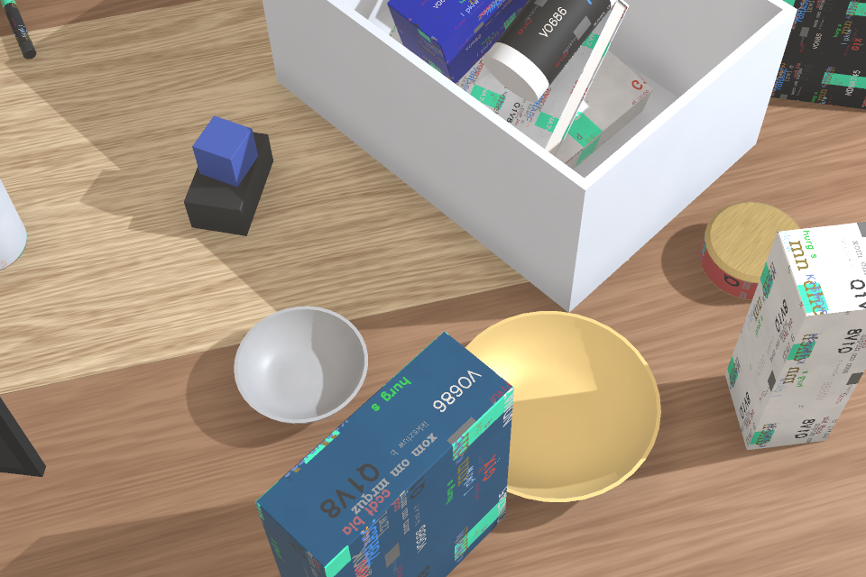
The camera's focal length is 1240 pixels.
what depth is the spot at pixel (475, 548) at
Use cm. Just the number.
94.0

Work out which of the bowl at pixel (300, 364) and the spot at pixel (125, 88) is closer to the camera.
bowl at pixel (300, 364)

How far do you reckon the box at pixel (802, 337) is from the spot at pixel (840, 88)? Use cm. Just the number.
40.9

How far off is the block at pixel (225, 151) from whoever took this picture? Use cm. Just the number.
105.7

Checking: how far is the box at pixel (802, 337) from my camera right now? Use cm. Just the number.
83.5

